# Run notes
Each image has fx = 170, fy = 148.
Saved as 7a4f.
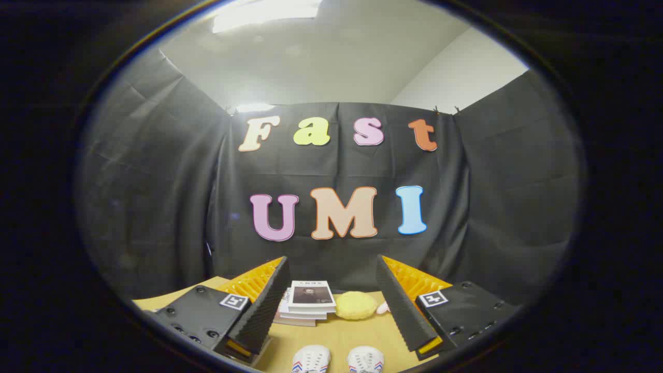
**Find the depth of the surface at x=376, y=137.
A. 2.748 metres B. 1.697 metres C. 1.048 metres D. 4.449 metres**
C. 1.048 metres

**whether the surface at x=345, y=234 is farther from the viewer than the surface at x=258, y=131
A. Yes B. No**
B. No

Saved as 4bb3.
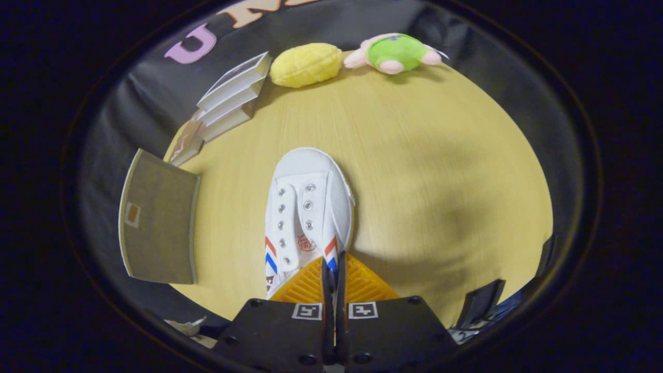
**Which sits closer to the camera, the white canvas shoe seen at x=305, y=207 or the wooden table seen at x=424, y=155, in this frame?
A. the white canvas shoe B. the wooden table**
A. the white canvas shoe

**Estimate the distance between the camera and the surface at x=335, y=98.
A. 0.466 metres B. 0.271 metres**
B. 0.271 metres

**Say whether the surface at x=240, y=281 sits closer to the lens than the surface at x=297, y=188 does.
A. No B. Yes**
A. No

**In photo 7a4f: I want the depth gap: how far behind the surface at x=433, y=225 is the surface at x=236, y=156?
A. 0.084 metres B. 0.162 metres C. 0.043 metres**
B. 0.162 metres

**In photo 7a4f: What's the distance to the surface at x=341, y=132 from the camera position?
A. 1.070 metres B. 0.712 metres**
A. 1.070 metres

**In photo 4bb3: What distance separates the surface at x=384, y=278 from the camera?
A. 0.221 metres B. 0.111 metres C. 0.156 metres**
C. 0.156 metres

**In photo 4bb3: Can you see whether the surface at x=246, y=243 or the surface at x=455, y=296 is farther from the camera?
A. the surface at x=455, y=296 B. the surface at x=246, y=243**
B. the surface at x=246, y=243

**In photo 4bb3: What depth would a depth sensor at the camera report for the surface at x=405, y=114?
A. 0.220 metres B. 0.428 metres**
A. 0.220 metres

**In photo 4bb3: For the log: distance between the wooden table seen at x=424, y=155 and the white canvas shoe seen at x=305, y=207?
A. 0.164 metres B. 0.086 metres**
A. 0.164 metres

